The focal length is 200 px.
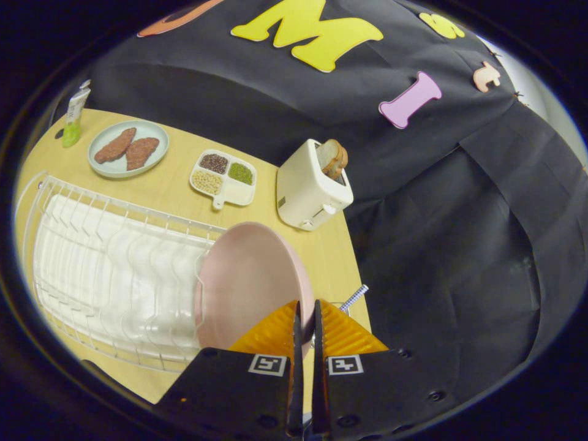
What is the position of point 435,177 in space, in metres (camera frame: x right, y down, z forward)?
(0.659, -0.241, 0.730)

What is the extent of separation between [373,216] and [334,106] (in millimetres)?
667

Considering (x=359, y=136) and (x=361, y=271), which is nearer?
(x=359, y=136)

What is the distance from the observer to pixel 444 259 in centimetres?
64.9

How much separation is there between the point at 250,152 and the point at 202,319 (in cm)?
59.6

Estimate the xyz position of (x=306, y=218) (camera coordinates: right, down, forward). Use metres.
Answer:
(0.029, -0.006, 0.466)

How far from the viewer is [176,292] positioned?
26.1 cm

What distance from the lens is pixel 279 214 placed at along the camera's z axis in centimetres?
48.0

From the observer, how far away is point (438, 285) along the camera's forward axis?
635 millimetres

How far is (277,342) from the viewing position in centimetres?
8.7

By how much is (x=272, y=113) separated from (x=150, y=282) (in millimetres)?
581

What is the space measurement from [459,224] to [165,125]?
119.4 cm

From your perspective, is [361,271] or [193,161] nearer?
[193,161]

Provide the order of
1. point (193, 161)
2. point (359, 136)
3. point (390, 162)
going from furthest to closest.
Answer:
1. point (390, 162)
2. point (359, 136)
3. point (193, 161)

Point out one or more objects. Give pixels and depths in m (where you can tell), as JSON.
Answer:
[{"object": "light wooden table", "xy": [169, 186], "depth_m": 0.362}, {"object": "cream toaster", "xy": [312, 186], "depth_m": 0.397}, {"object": "white wire dish rack", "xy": [114, 275]}, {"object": "pale green dish", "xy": [128, 149]}, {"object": "striped handle", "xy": [354, 299], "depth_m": 0.295}, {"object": "small tube", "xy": [74, 116]}]

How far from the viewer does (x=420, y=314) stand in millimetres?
657

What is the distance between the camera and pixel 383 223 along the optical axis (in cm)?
91.5

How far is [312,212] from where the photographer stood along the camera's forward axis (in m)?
0.45
